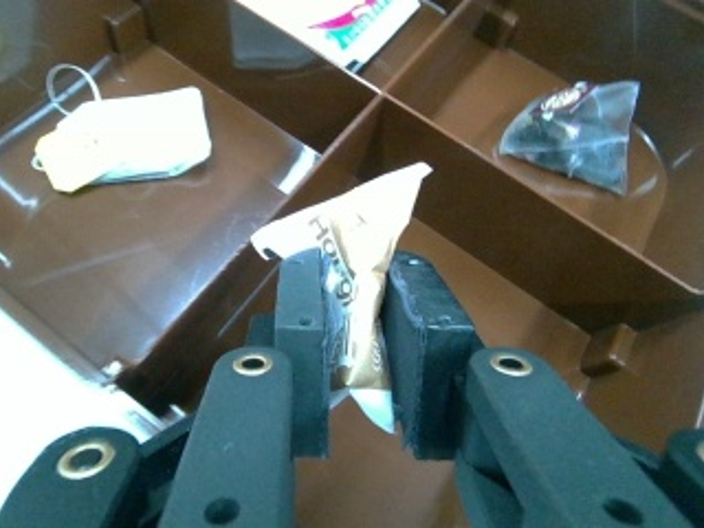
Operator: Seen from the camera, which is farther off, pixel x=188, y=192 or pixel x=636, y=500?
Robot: Pixel x=188, y=192.
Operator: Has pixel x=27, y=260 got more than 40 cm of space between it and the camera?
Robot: No.
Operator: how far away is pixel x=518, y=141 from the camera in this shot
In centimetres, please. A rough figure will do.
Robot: 22 cm.
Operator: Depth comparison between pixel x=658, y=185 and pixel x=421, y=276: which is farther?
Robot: Pixel x=658, y=185.
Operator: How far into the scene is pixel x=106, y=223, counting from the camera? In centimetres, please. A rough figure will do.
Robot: 17 cm.
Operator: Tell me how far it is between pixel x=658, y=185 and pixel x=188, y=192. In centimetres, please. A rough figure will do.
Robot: 21 cm.
